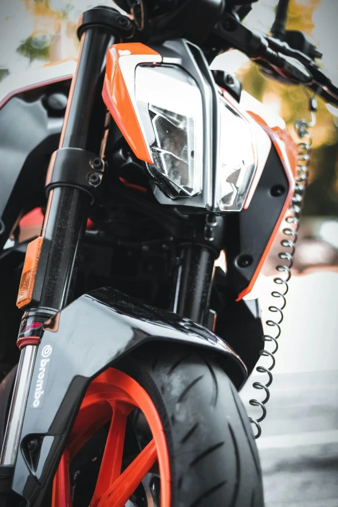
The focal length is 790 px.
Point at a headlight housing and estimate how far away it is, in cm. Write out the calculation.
Position in the image: (184, 126)
Endpoints: (118, 45), (247, 205)
Size in the image = sqrt((247 - 118)^2 + (205 - 45)^2) = 206 px
Actual size: about 27.9 cm
Depth = focal length * actual size / size in the image = 790 * 27.9 / 206 = 107.0 cm
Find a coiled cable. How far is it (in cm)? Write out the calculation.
Position in the image: (285, 265)
Endpoints: (256, 436), (313, 97)
Size in the image = sqrt((313 - 256)^2 + (436 - 97)^2) = 344 px
Actual size: about 58.4 cm
Depth = focal length * actual size / size in the image = 790 * 58.4 / 344 = 134.1 cm
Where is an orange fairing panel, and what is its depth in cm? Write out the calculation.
Position in the image: (285, 158)
Endpoints: (247, 294), (272, 113)
Size in the image = sqrt((272 - 247)^2 + (294 - 113)^2) = 183 px
Actual size: about 30.6 cm
Depth = focal length * actual size / size in the image = 790 * 30.6 / 183 = 132.1 cm
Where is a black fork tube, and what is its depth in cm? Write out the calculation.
Position in the image: (70, 197)
Endpoints: (52, 308), (97, 26)
Size in the image = sqrt((97 - 52)^2 + (308 - 26)^2) = 286 px
Actual size: about 38.7 cm
Depth = focal length * actual size / size in the image = 790 * 38.7 / 286 = 106.9 cm
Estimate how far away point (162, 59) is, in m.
1.13
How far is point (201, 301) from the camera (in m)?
1.13
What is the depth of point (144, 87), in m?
1.06
